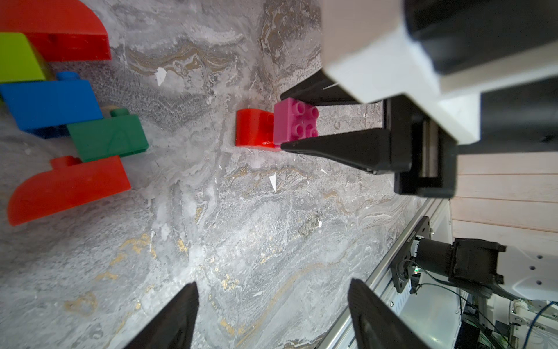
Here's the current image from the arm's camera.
Q: sideways move needed to align with the pink brick @ (295,114), in inches?
A: right by 0.7 inches
Q: What depth would a depth sensor at the camera report for the blue brick @ (45,104)?
(A) 3.7 inches
(B) 7.3 inches
(C) 14.7 inches
A: (A)
Q: Please say if the blue brick @ (45,104) is on the left or right of the tool.
(A) left
(B) right
A: (A)
Q: Looking down the gripper's axis, how far ahead of the tips is the pink brick @ (295,114)?
(A) 2.4 inches
(B) 3.7 inches
A: (B)
